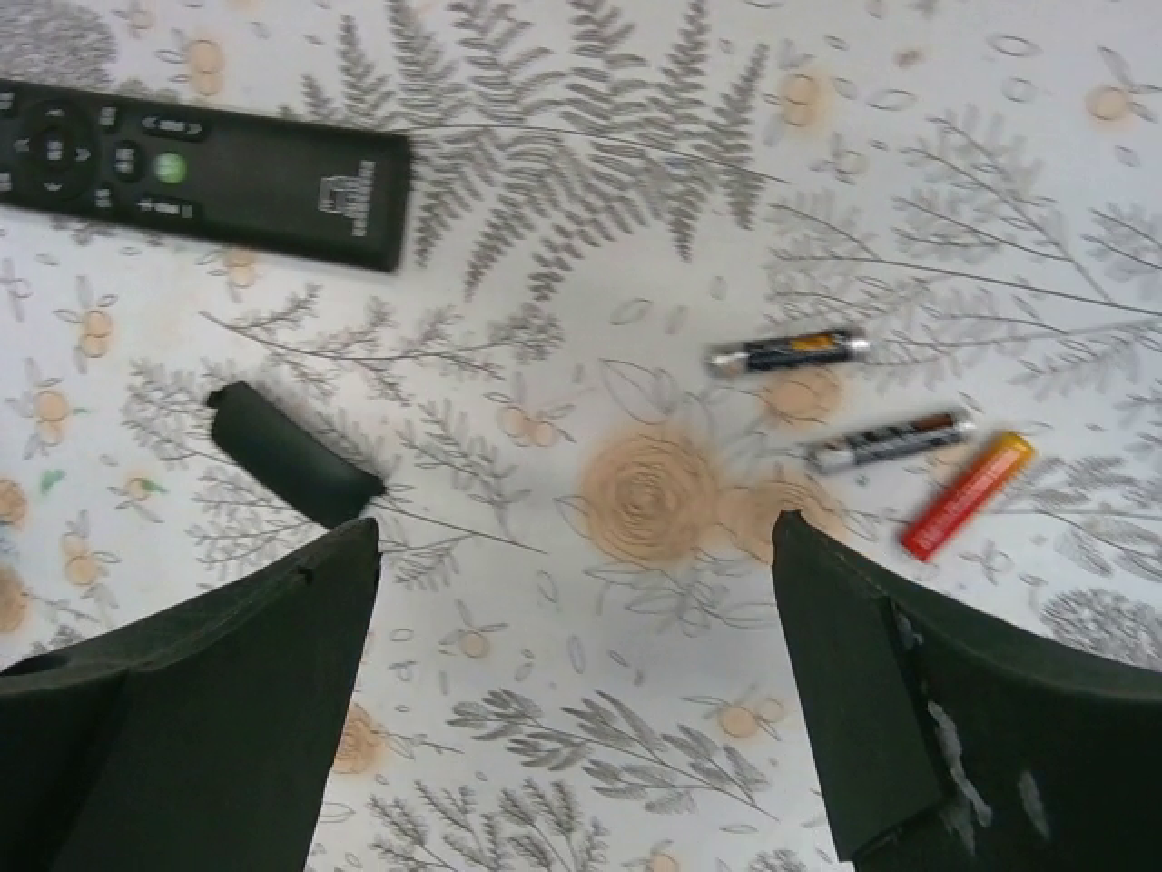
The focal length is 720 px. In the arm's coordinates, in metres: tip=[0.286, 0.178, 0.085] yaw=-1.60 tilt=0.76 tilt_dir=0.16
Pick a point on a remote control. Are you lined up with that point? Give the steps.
Remote control: pixel (316, 191)
Spot straight below the gripper: (620, 475)
Error right in the image ≈ -0.088 m
Error up in the image ≈ 0.084 m
Image right, in the arm's axes = (cos(yaw), sin(yaw)) = (cos(-1.60), sin(-1.60)) = (-0.029, -1.000)
Image up, in the arm's axes = (-sin(yaw), cos(yaw)) = (1.000, -0.029)
Move = error right · image right + error up · image up = -0.088 · (-0.029, -1.000) + 0.084 · (1.000, -0.029) = (0.087, 0.086) m
New position = tip + move = (0.286, 0.178) + (0.087, 0.086) = (0.373, 0.264) m
Length of the move = √(0.087² + 0.086²) = 0.122 m
Lined up (within 0.02 m)? 0.122 ≥ 0.02, so no
